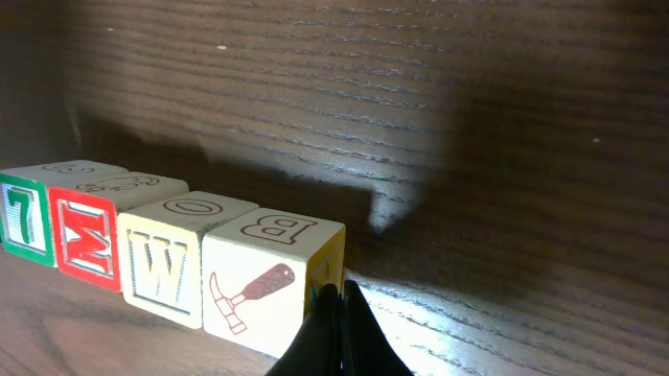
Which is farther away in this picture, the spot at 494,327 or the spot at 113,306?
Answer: the spot at 113,306
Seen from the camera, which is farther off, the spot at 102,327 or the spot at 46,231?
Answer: the spot at 102,327
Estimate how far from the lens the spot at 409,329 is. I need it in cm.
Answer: 10 centimetres
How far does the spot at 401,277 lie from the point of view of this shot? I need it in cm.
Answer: 10 centimetres
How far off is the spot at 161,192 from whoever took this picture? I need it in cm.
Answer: 11 centimetres
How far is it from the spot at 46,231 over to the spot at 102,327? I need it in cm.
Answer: 8 centimetres
